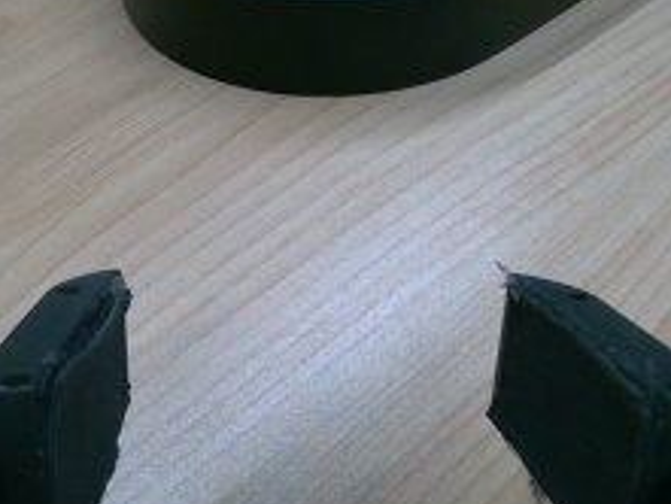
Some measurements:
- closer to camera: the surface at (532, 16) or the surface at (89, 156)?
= surface at (89, 156)
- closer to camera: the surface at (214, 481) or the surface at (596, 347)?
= surface at (596, 347)
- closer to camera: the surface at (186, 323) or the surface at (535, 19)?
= surface at (186, 323)
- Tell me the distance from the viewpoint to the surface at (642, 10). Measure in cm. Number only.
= 22.3
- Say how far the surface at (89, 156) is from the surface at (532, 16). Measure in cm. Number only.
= 13.7
